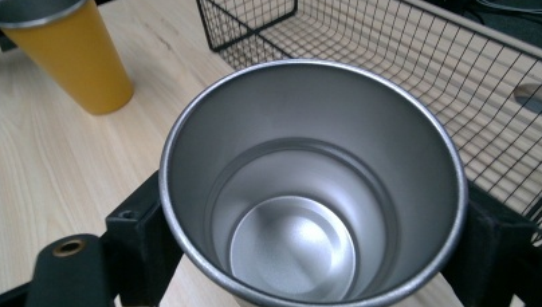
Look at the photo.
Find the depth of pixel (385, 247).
9 cm
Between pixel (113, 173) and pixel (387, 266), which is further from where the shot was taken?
pixel (113, 173)
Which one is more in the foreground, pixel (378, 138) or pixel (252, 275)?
pixel (378, 138)
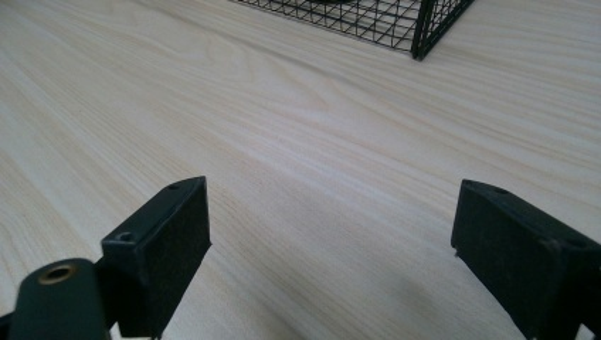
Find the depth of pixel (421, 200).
14 cm
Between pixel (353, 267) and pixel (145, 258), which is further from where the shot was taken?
pixel (353, 267)
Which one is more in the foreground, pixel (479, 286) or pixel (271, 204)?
pixel (479, 286)
